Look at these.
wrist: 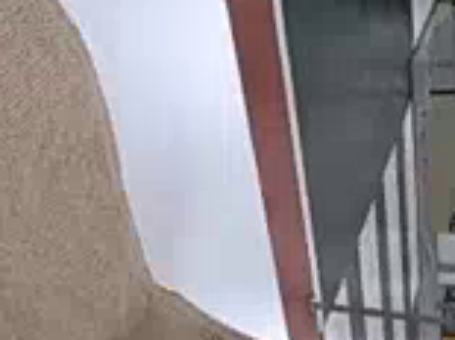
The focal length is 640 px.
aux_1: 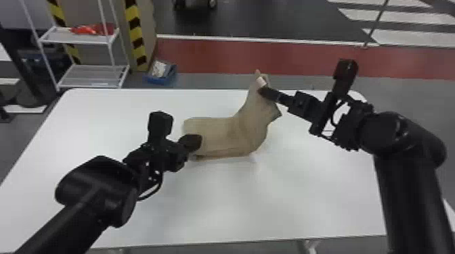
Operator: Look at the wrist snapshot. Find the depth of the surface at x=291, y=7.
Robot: 10.7 feet
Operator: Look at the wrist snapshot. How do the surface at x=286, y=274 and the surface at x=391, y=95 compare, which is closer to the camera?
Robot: The surface at x=286, y=274
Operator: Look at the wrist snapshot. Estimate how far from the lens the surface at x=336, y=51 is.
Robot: 13.2 feet
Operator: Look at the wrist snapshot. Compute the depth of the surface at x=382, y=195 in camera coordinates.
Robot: 17.6 feet
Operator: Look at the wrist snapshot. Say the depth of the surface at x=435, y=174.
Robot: 25.6 feet
